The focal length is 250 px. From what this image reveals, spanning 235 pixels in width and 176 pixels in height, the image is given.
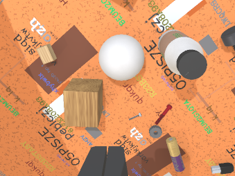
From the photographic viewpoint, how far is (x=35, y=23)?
0.386 metres

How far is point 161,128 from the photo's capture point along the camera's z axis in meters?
0.435

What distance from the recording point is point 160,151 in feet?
1.478

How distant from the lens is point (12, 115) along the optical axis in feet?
1.450

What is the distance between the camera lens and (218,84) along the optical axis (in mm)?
402

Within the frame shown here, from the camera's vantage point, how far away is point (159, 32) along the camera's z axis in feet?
1.246

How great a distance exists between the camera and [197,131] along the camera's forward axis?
43.3 centimetres

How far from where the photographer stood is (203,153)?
0.447m

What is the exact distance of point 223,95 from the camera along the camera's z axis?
1.337 ft
